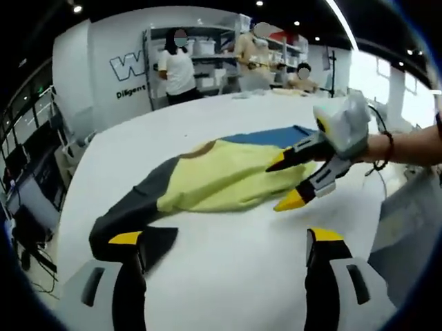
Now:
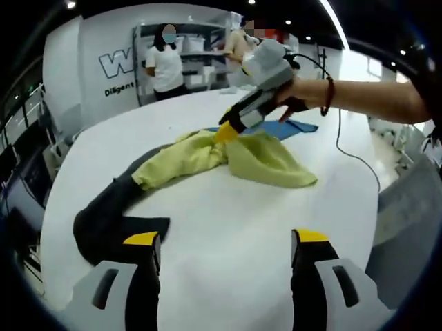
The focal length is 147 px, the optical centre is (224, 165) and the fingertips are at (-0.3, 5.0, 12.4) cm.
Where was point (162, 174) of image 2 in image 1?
[182, 186]
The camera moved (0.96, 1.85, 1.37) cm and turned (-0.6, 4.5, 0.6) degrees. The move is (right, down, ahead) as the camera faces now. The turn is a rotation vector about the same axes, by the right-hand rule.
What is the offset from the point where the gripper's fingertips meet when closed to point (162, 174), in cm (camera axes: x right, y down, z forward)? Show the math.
Same point in image 1: (182, 186)
Lens distortion: small
Without the rotation = (182, 186) rotated by (0.6, -4.5, -0.6) degrees = (169, 185)
Shift in y = 185 − 174 = 11 px
Pixels from centre = 185 − 165 = 20 px
Depth = (focal length × move down − pixels from centre × move ahead) / shift = (147 × 1.85 − 20 × 1.37) / 11 = (271.95 − 27.4) / 11 = 244.55 / 11 = 22.2 cm
Right of the camera ≈ -10.0 cm
Down from the camera ≈ 1.5 cm
Offset = (right, down, depth) − fingertips = (-10.0, 1.5, 22.2) − (-0.3, 5.0, 12.4) = (-9.7, -3.5, 9.8) cm
Between the fingers? no
